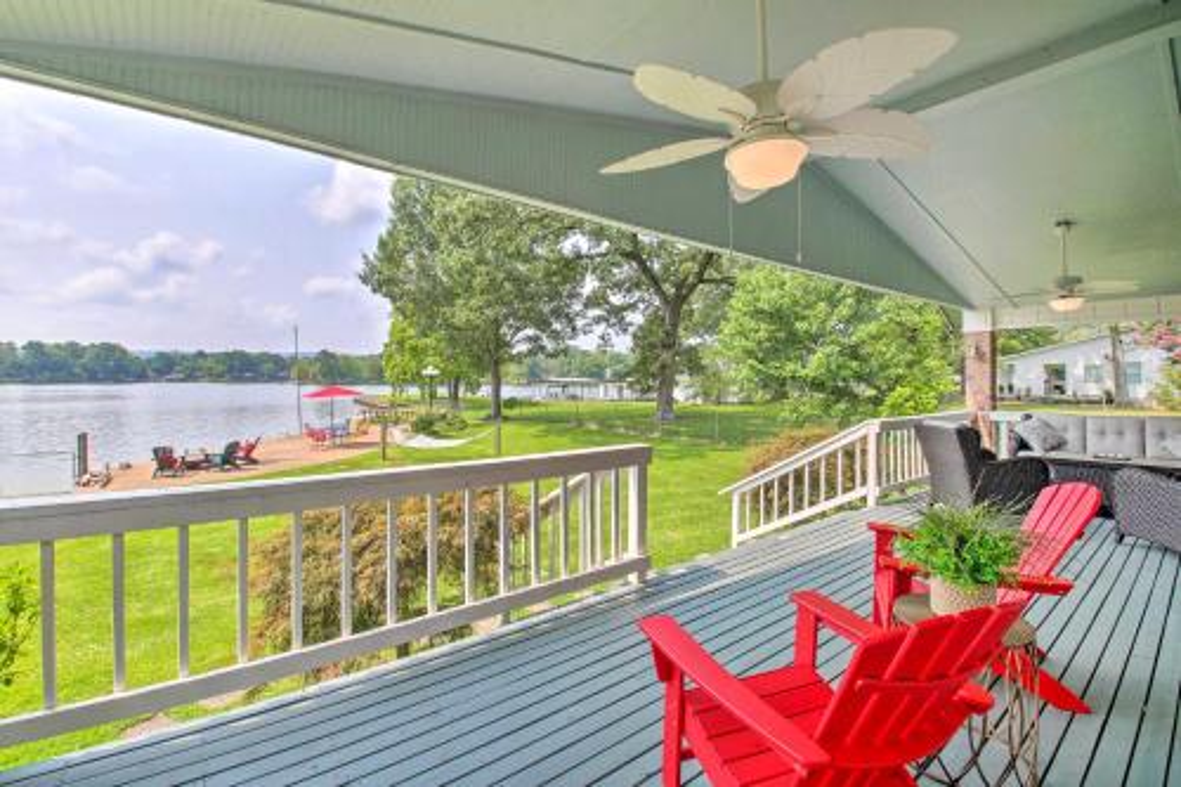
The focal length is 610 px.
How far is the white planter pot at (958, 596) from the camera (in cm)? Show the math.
Endpoints: (928, 596), (997, 596)
Real size ~ 22.5 cm
Size in the image = 997 - 928 = 69 px
Distance = focal length * real size / size in the image = 610 * 22.5 / 69 = 198.9 cm
